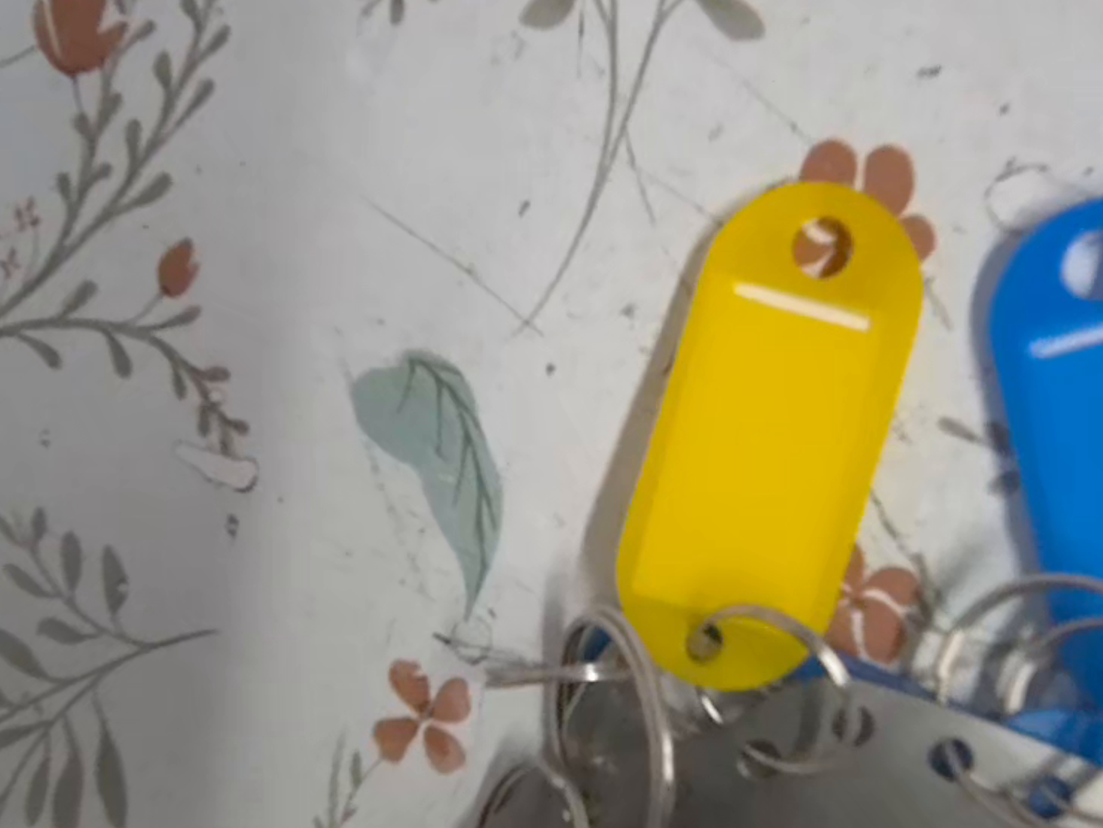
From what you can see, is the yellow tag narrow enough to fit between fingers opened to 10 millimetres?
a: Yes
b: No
b
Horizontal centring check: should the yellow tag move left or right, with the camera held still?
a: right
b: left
b
